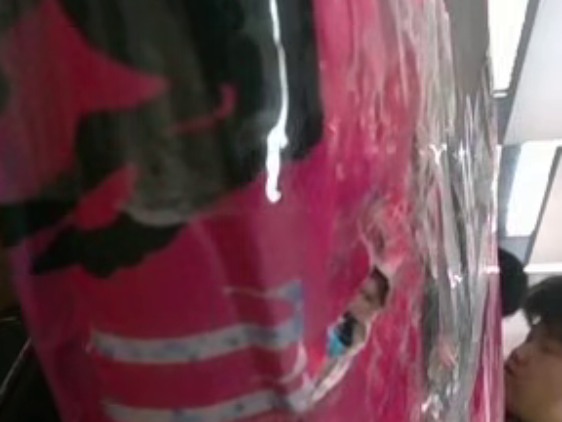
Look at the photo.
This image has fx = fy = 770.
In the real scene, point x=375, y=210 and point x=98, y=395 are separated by 3 cm, point to point.
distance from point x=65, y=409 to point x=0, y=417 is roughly 1 cm
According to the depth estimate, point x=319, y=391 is 6 cm from the camera.
